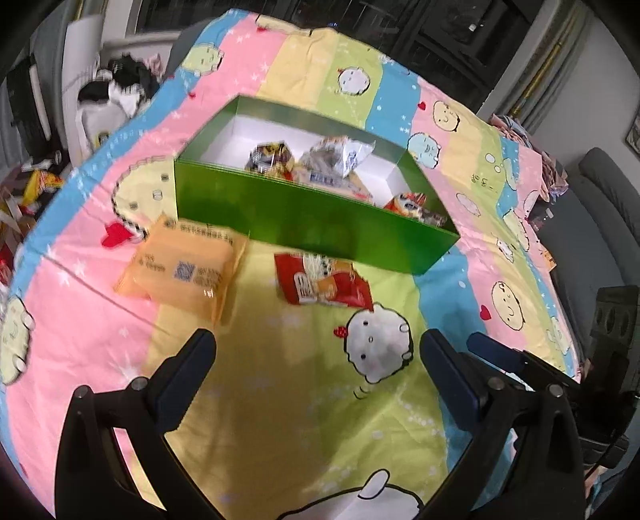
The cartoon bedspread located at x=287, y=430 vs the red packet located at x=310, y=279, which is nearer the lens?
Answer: the cartoon bedspread
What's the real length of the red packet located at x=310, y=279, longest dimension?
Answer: 7.9 cm, roughly.
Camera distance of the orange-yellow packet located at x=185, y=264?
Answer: 15.2 cm.
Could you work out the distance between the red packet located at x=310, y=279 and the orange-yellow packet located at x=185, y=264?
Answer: ~10.3 cm
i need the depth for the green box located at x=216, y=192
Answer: Its depth is about 17.1 cm.
